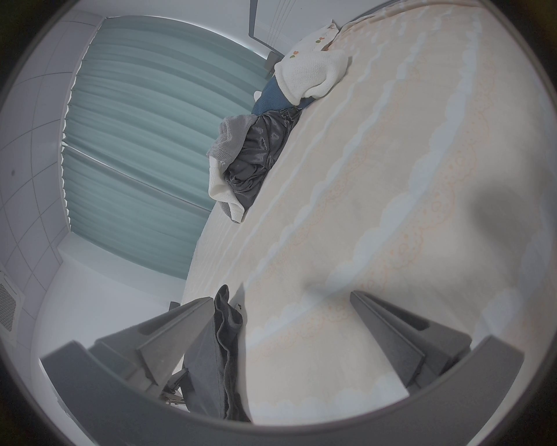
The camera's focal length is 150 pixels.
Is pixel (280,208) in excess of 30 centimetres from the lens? No
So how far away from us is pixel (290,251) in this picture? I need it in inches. The camera is 5.9 inches from pixel (290,251).
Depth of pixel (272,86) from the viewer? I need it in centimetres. About 23.7 centimetres from the camera.
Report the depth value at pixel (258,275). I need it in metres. It's about 0.184 metres away.
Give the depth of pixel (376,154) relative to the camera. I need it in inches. It's roughly 3.9 inches from the lens.
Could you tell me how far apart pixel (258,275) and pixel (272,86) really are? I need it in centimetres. About 34.2 centimetres, straight-line.
